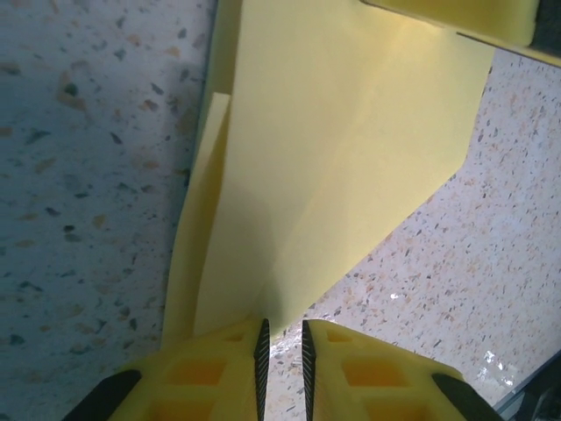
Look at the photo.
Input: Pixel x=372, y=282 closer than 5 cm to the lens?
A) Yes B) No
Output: B
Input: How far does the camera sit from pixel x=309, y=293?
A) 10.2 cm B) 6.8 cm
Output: A
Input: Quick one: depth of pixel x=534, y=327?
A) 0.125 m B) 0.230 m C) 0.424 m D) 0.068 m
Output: B
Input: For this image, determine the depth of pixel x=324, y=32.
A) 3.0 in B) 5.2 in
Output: A
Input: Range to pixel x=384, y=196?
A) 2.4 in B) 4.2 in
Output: B
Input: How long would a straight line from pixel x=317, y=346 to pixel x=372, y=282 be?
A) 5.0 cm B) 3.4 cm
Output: A
